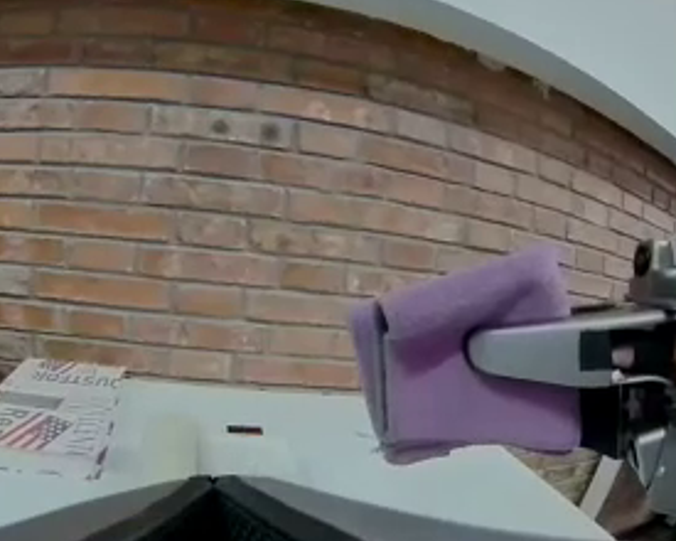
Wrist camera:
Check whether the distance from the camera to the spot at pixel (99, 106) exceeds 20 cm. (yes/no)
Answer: yes
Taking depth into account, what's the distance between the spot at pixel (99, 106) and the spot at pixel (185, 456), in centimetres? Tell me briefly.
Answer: Going straight from the spot at pixel (99, 106) to the spot at pixel (185, 456) covers 55.6 cm.
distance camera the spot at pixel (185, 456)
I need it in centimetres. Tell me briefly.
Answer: In this image, the depth of the spot at pixel (185, 456) is roughly 27.9 cm.
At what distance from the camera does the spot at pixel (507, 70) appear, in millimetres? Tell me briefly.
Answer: Along the camera's viewing axis, the spot at pixel (507, 70) is 791 mm out.
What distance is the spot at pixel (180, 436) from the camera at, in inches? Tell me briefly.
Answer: The distance from the camera to the spot at pixel (180, 436) is 11.8 in.
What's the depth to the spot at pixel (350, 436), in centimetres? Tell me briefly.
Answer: From where the picture was taken, the spot at pixel (350, 436) is about 55.1 cm away.
